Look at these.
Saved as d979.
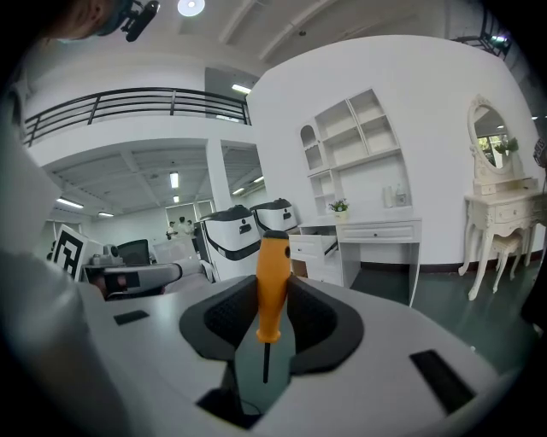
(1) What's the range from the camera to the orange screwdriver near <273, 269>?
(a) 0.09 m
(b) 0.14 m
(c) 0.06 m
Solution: a
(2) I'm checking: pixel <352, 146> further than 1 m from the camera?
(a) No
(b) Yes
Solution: b
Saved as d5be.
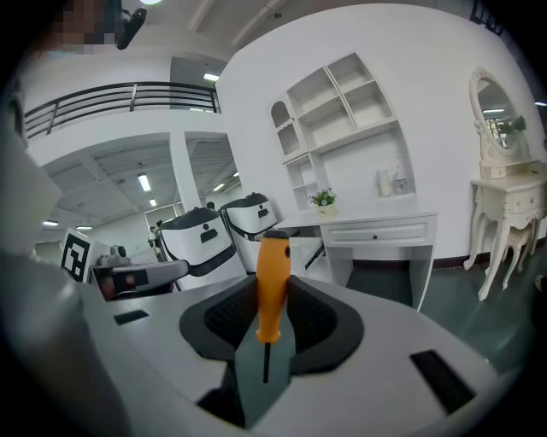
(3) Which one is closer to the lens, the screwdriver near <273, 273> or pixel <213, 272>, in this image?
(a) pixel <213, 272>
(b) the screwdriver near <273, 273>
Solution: b
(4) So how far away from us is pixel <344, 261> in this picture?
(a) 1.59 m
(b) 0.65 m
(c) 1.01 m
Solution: c
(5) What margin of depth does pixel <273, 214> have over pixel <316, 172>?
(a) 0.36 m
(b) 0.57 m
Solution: b
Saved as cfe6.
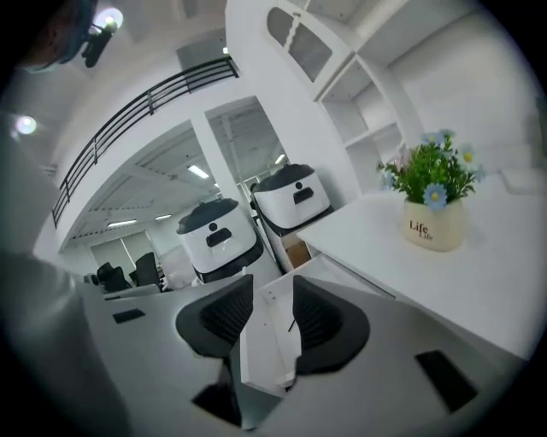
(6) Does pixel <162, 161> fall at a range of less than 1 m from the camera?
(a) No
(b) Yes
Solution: a
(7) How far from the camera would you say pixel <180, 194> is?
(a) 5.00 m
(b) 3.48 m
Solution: b
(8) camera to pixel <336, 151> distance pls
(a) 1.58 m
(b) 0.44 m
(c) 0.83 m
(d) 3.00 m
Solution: c
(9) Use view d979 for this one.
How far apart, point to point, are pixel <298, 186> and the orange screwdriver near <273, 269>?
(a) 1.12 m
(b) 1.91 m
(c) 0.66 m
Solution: b
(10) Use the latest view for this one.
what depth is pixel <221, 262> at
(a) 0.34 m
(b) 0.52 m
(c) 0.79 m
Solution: c
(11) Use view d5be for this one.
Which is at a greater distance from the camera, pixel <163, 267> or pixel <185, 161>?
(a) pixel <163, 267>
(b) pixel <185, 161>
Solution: b
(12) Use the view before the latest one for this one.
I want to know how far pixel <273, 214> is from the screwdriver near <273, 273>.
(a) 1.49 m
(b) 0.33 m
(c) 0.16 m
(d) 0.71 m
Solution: a
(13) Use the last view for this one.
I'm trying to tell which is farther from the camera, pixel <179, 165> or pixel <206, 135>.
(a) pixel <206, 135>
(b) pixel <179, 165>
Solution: b
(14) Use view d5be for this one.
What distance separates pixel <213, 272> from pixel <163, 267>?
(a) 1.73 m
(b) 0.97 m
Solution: b
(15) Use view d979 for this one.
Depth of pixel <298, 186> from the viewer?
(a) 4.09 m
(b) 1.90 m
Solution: b
